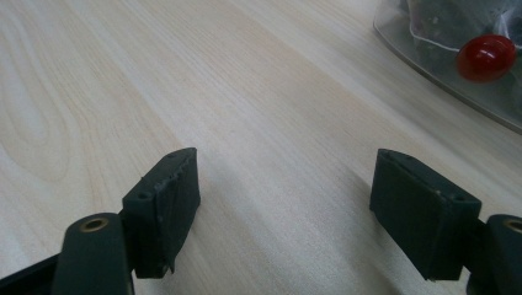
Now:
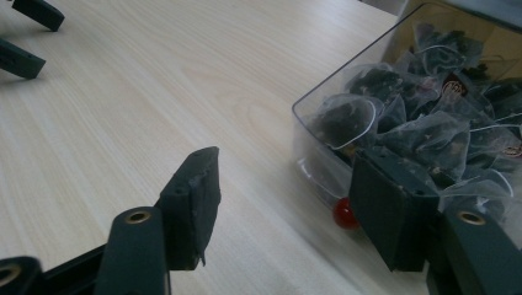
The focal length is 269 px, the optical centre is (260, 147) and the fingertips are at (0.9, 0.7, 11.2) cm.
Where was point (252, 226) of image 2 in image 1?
[330, 98]
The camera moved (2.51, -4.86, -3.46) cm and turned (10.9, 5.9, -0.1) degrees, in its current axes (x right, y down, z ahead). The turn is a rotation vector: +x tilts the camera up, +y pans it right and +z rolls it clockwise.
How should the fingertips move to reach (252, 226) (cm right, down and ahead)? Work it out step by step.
Same point in image 1: (330, 98)
Lens distortion: small
Corrected for the turn = (330, 98) rotated by (-10.9, -5.9, 0.1) degrees = (300, 150)
Parallax in y = 150 - 226 = -76 px
Pixels from centre = 150 - 147 = 3 px
Depth = (focal length * move down - pixels from centre * move ahead) / parallax = (269 * (-4.86) - 3 * (-3.46)) / (-76) = (-1307.34 - (-10.38)) / (-76) = -1296.96 / (-76) = 17.1 cm
Right of the camera = (x - centre x) * depth / focal length = (252 - 260) * 17.1 / 269 = -0.5 cm
Down from the camera = (y - centre y) * depth / focal length = (226 - 147) * 17.1 / 269 = 5.0 cm
Offset = (right, down, depth) - fingertips = (-0.5, 5.0, 17.1) - (0.9, 0.7, 11.2) = (-1.4, 4.3, 5.9) cm
Between the fingers? no
